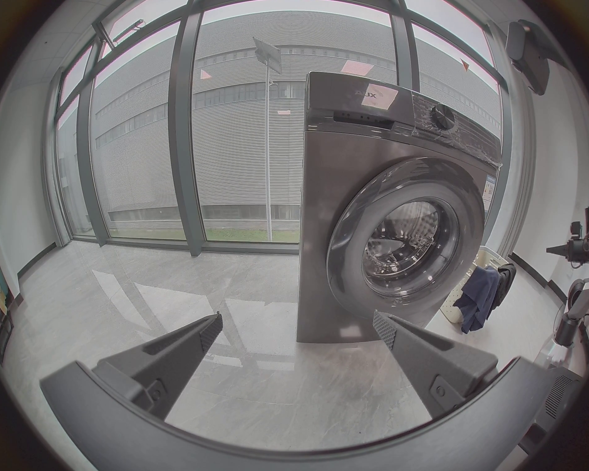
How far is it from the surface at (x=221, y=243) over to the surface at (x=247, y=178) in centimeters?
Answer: Approx. 55.7 cm.
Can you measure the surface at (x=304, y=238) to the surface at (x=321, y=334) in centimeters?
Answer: Approx. 40.7 cm.
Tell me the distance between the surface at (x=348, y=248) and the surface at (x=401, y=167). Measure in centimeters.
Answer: Approx. 20.0 cm.
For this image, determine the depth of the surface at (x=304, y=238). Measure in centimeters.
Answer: Approx. 36.7 cm.
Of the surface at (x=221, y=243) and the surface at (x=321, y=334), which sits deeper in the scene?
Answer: The surface at (x=221, y=243).
